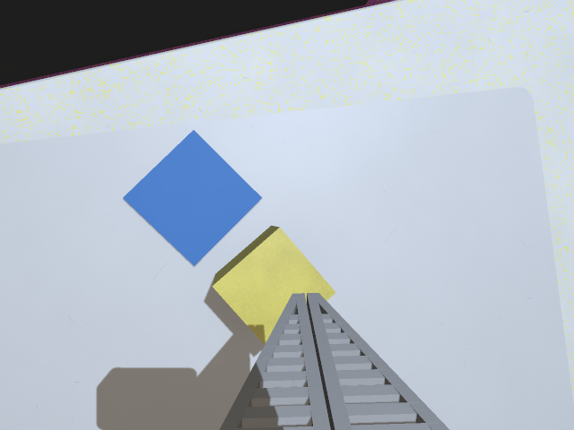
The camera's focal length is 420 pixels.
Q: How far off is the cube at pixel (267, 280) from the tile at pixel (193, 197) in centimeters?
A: approx 8 centimeters
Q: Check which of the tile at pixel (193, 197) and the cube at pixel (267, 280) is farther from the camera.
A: the tile
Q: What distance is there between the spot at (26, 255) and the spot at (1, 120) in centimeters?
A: Close to 9 centimeters.
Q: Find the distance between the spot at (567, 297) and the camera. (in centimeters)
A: Roughly 31 centimeters.
